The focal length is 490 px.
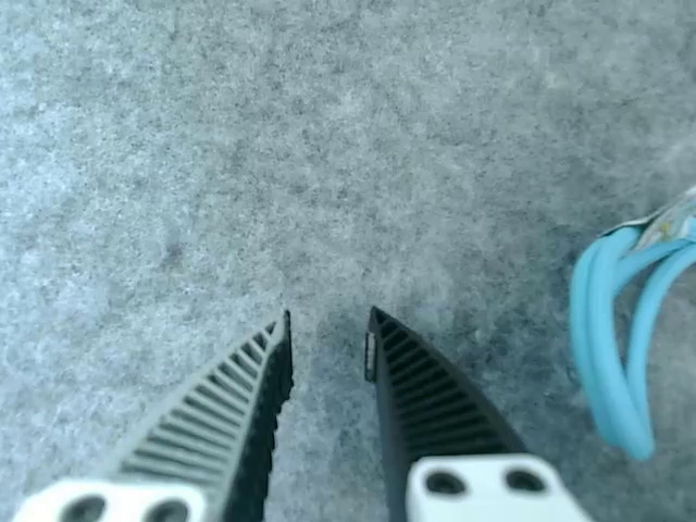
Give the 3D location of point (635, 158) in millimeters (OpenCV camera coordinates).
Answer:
(101, -37, 173)

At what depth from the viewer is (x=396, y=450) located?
0.291 ft

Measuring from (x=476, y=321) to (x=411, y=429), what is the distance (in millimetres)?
83

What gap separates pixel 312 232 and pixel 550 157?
88 millimetres

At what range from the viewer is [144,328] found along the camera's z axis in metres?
0.167

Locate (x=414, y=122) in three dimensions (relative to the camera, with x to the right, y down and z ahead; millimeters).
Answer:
(25, -52, 178)

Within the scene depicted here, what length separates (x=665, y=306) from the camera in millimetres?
158

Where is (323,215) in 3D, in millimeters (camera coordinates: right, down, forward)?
(-8, -17, 173)

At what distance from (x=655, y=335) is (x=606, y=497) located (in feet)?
0.174

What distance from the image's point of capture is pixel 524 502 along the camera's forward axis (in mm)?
68

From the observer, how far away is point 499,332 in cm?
16.4

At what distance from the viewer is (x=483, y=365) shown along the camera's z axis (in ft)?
0.534

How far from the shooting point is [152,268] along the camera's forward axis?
0.559 feet

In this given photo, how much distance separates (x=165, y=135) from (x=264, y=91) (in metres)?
0.039

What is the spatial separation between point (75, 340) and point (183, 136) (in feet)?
0.262

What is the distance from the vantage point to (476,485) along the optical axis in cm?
7.1

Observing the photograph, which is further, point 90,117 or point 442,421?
point 90,117

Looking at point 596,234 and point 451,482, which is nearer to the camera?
point 451,482

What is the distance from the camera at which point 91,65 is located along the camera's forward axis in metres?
0.184

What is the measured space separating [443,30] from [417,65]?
0.056ft

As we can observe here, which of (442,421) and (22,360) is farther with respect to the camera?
(22,360)
